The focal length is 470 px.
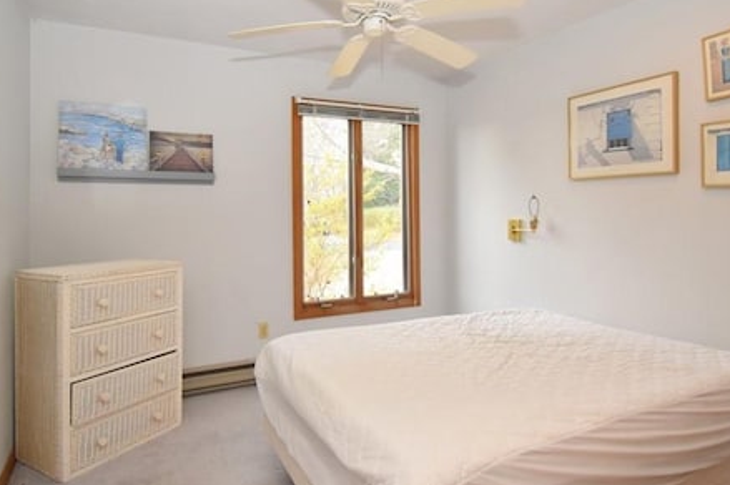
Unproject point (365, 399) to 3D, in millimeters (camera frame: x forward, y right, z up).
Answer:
(1613, -4, -523)

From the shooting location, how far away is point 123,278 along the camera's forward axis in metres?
2.38

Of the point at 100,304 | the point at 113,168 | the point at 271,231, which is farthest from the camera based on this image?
the point at 271,231

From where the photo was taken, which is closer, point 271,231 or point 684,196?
point 684,196

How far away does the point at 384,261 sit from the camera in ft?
13.2

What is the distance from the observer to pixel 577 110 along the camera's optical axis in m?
2.95

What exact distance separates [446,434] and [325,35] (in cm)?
263

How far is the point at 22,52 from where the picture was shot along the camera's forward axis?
252 cm

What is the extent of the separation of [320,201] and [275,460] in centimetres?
192

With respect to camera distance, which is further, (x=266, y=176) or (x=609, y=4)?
(x=266, y=176)

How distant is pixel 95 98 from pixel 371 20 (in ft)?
6.61

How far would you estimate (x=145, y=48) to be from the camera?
3008 mm

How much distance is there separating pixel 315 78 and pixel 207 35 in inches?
34.1

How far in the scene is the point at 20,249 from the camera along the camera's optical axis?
2.55 metres

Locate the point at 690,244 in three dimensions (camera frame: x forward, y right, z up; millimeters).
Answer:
(2453, 1652, -5)

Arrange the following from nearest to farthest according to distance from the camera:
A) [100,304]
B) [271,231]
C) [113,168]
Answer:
[100,304], [113,168], [271,231]

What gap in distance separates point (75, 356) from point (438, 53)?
2.26 meters

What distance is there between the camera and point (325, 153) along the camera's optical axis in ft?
12.1

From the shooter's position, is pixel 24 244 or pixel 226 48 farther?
pixel 226 48

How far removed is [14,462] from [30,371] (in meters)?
0.47

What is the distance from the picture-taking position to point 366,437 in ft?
4.62

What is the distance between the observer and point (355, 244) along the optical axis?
387 centimetres

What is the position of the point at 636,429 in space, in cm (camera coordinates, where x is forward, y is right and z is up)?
(156, 85, -59)
